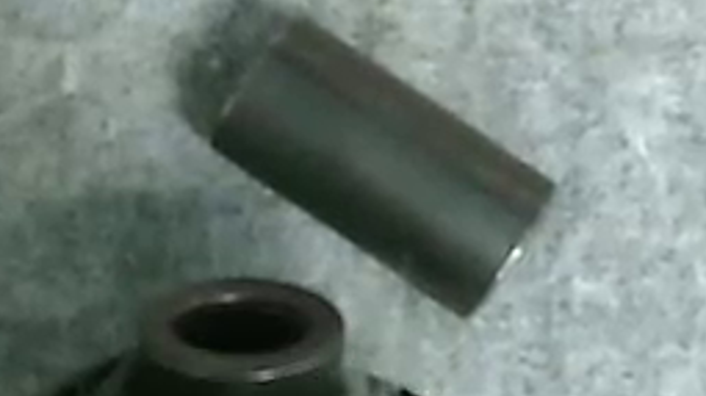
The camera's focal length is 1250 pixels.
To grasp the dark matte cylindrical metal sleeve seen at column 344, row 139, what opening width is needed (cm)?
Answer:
The true width of the dark matte cylindrical metal sleeve seen at column 344, row 139 is 1.6 cm.
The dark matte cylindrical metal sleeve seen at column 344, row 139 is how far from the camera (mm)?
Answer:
The dark matte cylindrical metal sleeve seen at column 344, row 139 sits 125 mm from the camera.
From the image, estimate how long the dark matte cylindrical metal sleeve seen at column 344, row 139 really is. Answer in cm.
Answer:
The object referred to as the dark matte cylindrical metal sleeve seen at column 344, row 139 is roughly 3.3 cm long.
